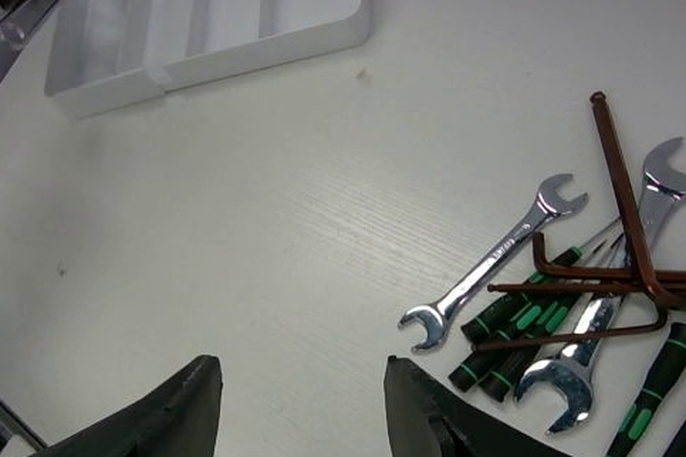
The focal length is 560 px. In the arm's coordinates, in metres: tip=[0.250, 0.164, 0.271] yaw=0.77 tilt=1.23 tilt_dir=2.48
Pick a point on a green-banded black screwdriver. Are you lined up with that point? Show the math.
Green-banded black screwdriver: at (676, 355)
Going straight down, the gripper lands at: (443, 445)
Gap right in the image: about 0.146 m
Gap up in the image: about 0.048 m
Image right, in the arm's axes = (cos(yaw), sin(yaw)) = (cos(0.77), sin(0.77)) = (0.718, 0.696)
Image up, in the arm's axes = (-sin(yaw), cos(yaw)) = (-0.696, 0.718)
Move = gap right * image right + gap up * image up = 0.146 * (0.718, 0.696) + 0.048 * (-0.696, 0.718) = (0.071, 0.136) m
Target = tip + move = (0.250, 0.164) + (0.071, 0.136) = (0.321, 0.300) m
Length of the move = sqrt(0.071^2 + 0.136^2) = 0.153 m
Lined up (within 0.02 m)? 0.153 >= 0.02, so no
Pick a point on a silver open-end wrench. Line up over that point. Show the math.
Silver open-end wrench: at (436, 314)
Going straight down, the gripper lands at: (443, 445)
Gap right in the image: about 0.003 m
Gap up in the image: about 0.093 m
Image right, in the arm's axes = (cos(yaw), sin(yaw)) = (cos(0.77), sin(0.77)) = (0.718, 0.696)
Image up, in the arm's axes = (-sin(yaw), cos(yaw)) = (-0.696, 0.718)
Move = gap right * image right + gap up * image up = 0.003 * (0.718, 0.696) + 0.093 * (-0.696, 0.718) = (-0.063, 0.069) m
Target = tip + move = (0.250, 0.164) + (-0.063, 0.069) = (0.187, 0.233) m
Length of the move = sqrt((-0.063)^2 + 0.069^2) = 0.093 m
Lined up before the move (within 0.02 m)? 0.093 >= 0.02, so no
